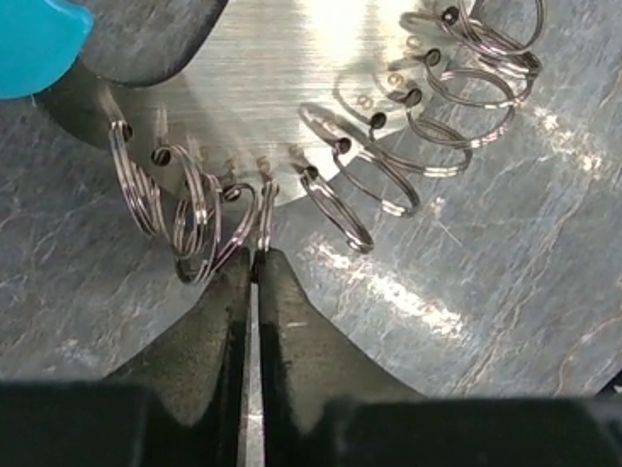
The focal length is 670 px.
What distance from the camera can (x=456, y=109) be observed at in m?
0.157

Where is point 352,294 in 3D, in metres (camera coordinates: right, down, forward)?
(0.011, 0.016, 0.177)

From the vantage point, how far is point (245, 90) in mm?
133

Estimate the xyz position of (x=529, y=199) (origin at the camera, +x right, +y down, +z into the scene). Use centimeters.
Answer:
(5.9, -0.9, 18.4)

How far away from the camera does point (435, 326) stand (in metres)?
0.197

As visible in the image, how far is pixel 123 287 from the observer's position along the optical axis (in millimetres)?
148

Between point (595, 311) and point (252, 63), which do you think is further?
point (595, 311)

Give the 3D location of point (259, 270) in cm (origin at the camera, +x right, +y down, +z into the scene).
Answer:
(-1.0, 0.7, 12.8)

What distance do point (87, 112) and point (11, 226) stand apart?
0.094 ft

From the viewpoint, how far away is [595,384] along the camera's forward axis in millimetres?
250

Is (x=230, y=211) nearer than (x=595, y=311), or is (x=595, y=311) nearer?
(x=230, y=211)

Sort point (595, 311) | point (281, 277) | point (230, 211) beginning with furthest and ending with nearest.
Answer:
1. point (595, 311)
2. point (230, 211)
3. point (281, 277)

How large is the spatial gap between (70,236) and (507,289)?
0.415 feet

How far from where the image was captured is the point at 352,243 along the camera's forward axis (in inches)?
6.55

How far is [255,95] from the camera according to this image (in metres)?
0.134

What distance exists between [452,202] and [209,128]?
0.231ft

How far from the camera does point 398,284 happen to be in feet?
0.597

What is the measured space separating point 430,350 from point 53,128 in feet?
0.420

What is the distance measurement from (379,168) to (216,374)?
0.089 metres

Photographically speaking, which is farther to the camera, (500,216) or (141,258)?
(500,216)

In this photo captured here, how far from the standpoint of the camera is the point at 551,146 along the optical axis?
0.177 meters

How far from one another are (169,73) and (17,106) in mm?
29

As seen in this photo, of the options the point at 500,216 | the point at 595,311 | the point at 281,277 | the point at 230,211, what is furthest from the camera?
the point at 595,311
